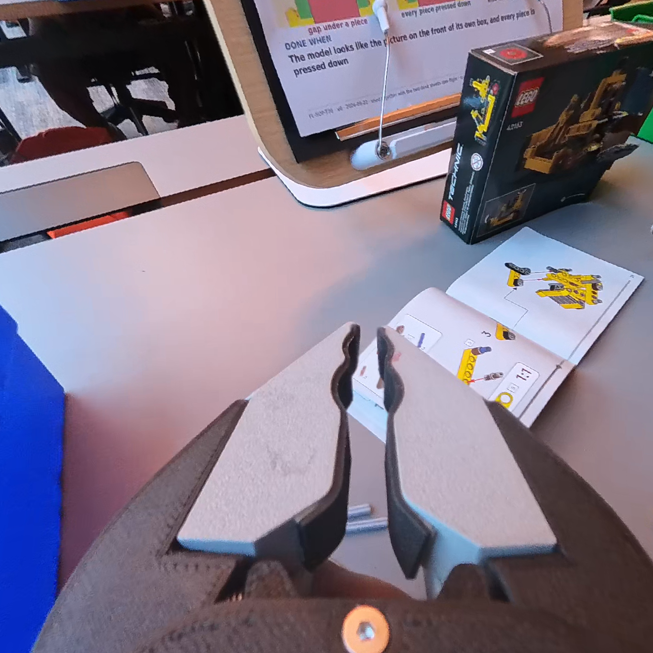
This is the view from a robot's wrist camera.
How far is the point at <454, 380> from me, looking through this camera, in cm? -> Approximately 9.8 centimetres.
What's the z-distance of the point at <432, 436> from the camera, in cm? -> The depth is 8.1 centimetres.
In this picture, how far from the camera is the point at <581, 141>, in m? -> 0.295 metres from the camera.
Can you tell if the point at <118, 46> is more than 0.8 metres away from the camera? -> Yep
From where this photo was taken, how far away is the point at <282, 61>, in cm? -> That's 26.3 centimetres.
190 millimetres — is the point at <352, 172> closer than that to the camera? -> Nope
